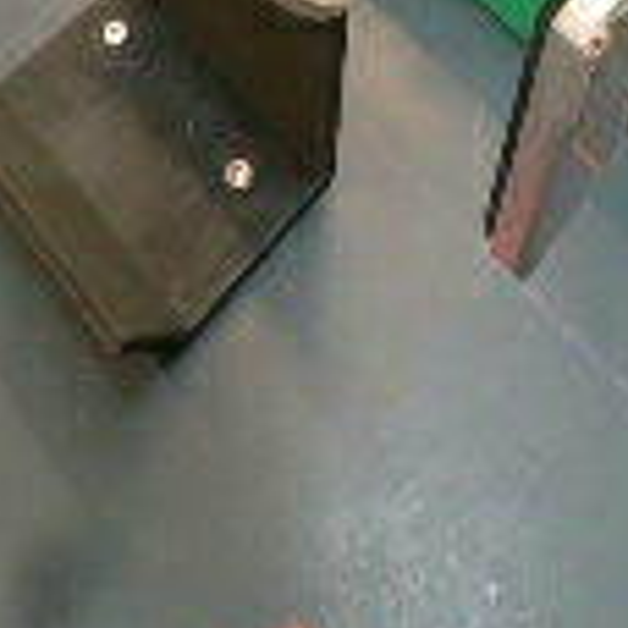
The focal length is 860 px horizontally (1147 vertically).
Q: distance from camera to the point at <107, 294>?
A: 28.4 centimeters.
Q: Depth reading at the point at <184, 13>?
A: 34.9 centimeters.
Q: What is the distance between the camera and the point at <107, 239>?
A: 31.3 centimeters.
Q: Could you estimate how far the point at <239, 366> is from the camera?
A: 31.2 centimeters.
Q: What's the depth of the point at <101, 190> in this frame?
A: 32.7 centimeters.
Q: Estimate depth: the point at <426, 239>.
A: 33.5 centimeters.
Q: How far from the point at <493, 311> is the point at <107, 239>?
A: 14.4 centimeters.
